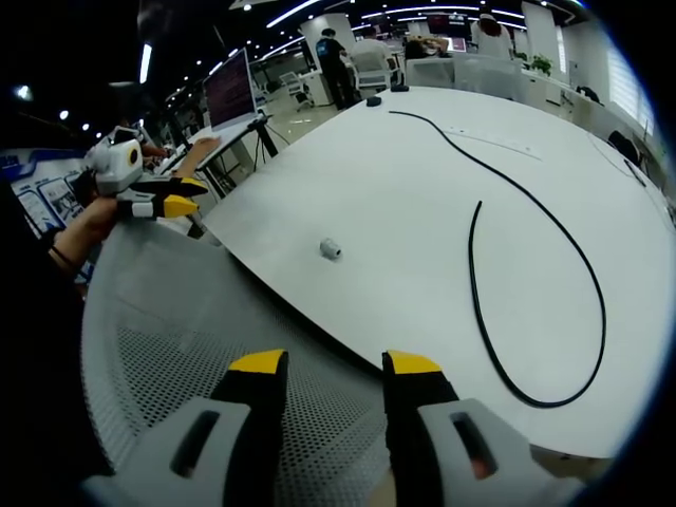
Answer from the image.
The real-world distance between the spot at pixel (374, 293) and the spot at pixel (266, 171) is approximately 506 millimeters.
Taking depth into account, the spot at pixel (386, 86) and the spot at pixel (467, 111) are 2259 millimeters apart.
The spot at pixel (279, 286) is at a depth of 323 millimeters.
The estimated distance from the spot at pixel (445, 225) to the spot at pixel (279, 286) is 264 millimeters.
The camera sees the spot at pixel (374, 293) at a depth of 274 millimeters.
Taking the spot at pixel (445, 225) as the reference, the spot at pixel (467, 111) is farther away by 246 millimeters.
Depth-wise, of the spot at pixel (348, 132) and the spot at pixel (386, 86), the nearer is the spot at pixel (348, 132).
From the viewpoint of this photo, the spot at pixel (266, 171) is 597 millimeters away.
